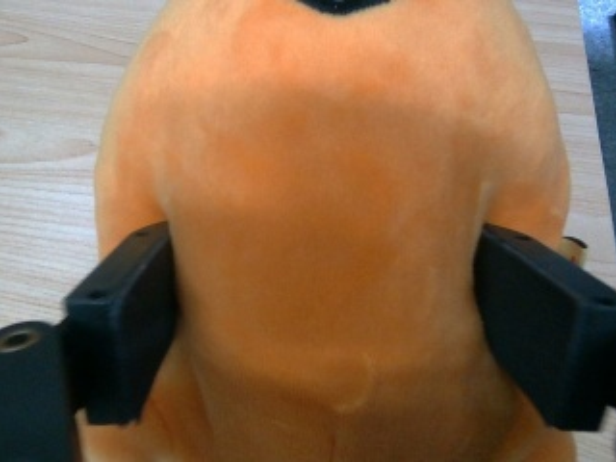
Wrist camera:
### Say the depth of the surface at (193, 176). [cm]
approx. 8.2 cm

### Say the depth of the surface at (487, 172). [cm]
approx. 8.7 cm

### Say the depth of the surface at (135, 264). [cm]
approx. 7.1 cm

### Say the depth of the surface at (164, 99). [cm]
approx. 8.3 cm

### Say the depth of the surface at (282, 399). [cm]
approx. 8.5 cm

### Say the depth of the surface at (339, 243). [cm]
approx. 8.2 cm

